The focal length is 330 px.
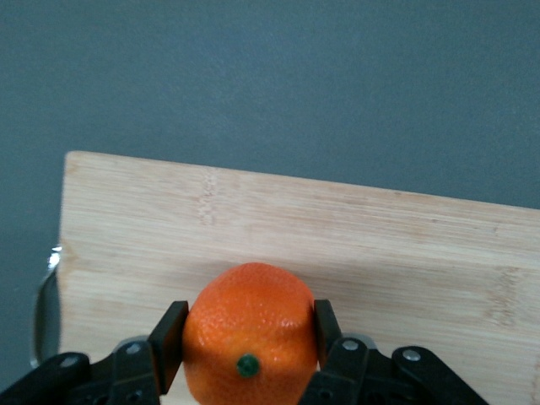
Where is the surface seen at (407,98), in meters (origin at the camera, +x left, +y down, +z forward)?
(-0.083, -0.066, 0.200)

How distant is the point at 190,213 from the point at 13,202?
0.124 metres

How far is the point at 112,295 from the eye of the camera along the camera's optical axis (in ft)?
0.674

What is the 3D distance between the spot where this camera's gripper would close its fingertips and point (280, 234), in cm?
5.7

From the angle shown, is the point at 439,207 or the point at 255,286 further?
the point at 439,207

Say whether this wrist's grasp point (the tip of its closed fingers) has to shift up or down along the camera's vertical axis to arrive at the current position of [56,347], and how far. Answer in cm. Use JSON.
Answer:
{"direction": "down", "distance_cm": 3.4}

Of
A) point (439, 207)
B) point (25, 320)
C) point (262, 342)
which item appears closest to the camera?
point (262, 342)

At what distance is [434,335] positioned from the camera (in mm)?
196

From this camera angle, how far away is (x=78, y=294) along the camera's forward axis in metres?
0.207

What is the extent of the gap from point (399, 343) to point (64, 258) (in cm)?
21.5

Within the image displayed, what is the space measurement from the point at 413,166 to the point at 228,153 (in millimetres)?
116

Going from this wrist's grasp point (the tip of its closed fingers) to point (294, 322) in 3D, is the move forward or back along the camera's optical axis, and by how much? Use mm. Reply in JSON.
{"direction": "back", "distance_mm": 30}

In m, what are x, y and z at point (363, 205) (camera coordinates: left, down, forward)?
(-0.054, 0.000, 0.193)

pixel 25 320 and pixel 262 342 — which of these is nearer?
pixel 262 342

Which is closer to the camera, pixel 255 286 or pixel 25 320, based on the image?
pixel 255 286

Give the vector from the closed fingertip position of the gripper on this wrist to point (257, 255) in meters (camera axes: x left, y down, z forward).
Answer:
(-0.001, -0.033, 0.034)

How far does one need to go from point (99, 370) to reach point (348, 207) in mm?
144

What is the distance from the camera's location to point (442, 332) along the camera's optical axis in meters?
0.196

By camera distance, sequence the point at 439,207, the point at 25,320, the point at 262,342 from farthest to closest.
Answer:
the point at 25,320, the point at 439,207, the point at 262,342

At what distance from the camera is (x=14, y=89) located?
8.30 inches

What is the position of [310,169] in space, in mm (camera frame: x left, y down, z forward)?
(-23, -23, 205)

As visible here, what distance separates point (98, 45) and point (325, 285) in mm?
207

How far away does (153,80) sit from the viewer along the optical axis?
206mm

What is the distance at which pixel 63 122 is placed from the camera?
8.30 inches

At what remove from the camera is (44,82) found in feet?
0.688

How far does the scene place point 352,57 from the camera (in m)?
0.200
